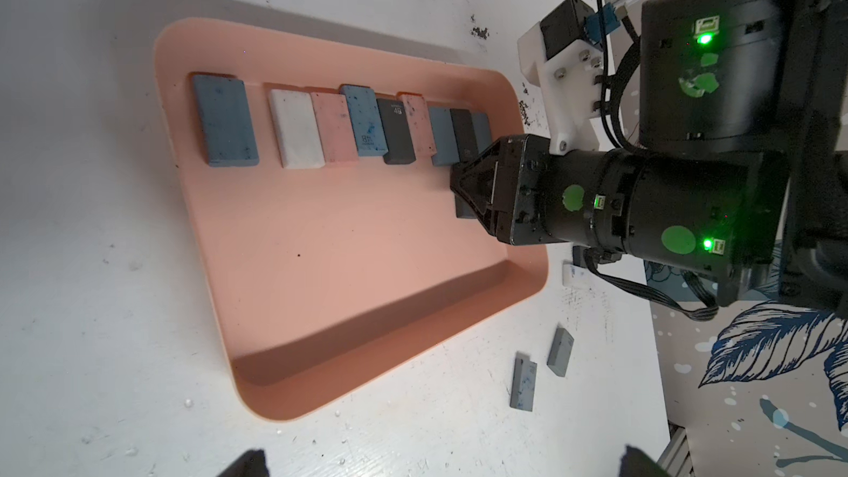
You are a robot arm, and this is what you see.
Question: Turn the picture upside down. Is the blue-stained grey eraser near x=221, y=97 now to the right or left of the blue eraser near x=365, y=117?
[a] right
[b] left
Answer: [a] right

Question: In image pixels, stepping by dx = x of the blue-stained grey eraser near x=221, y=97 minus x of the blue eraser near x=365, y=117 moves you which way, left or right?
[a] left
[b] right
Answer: [a] left

